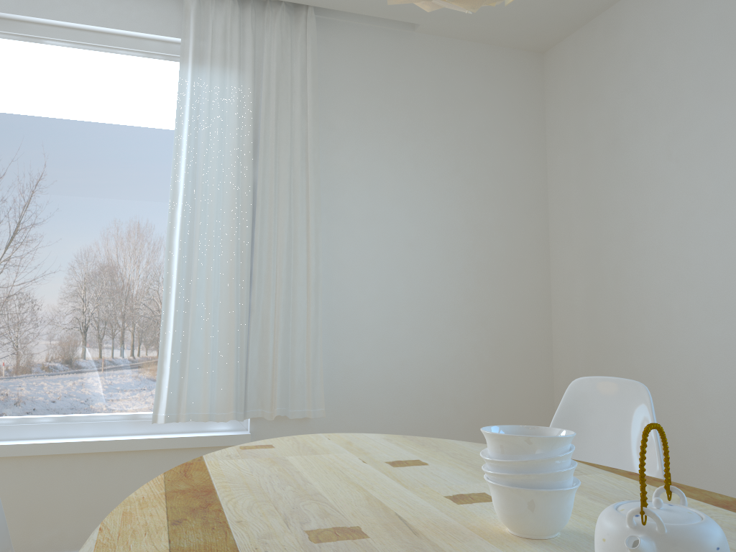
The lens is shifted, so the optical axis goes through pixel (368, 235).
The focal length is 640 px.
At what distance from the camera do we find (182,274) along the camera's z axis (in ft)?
9.68

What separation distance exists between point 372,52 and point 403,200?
84 cm

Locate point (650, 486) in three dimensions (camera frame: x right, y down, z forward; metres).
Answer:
(0.59, 0.52, 1.32)

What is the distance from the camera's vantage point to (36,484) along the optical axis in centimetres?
273

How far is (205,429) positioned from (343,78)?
192cm

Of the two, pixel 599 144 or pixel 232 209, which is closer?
pixel 232 209

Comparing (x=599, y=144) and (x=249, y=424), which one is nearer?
(x=249, y=424)

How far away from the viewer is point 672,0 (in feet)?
9.51

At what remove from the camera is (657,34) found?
2.98m

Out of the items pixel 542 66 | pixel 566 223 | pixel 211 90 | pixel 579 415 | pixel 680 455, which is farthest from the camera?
pixel 542 66

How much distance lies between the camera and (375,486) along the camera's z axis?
130 cm

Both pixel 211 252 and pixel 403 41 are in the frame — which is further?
pixel 403 41

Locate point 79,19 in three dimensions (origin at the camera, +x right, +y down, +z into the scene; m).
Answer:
(-1.38, -1.03, 3.03)

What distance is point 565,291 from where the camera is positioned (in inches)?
139

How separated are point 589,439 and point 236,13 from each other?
100 inches

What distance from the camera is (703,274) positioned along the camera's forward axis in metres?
2.66

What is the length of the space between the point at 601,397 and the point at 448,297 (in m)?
1.50

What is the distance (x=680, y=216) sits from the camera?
2788 millimetres

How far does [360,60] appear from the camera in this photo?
347 centimetres

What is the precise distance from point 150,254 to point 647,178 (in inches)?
94.4

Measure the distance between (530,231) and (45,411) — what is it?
2647mm

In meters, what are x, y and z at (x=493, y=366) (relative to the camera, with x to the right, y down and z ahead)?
(0.69, 0.72, 3.49)

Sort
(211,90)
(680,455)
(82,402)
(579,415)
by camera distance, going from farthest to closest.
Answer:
(211,90)
(82,402)
(680,455)
(579,415)
